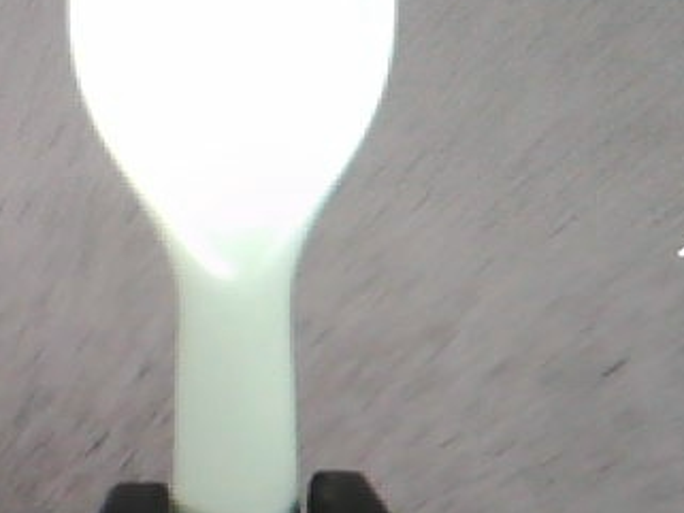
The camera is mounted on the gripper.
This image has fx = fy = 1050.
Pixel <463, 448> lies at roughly 34.4 centimetres from the camera.
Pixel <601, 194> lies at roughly 40.1 centimetres from the camera.
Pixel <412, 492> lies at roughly 33.4 centimetres from the camera.
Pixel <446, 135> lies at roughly 39.1 centimetres from the camera.
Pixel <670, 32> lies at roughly 44.3 centimetres from the camera.
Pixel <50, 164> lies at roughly 34.0 centimetres from the camera.
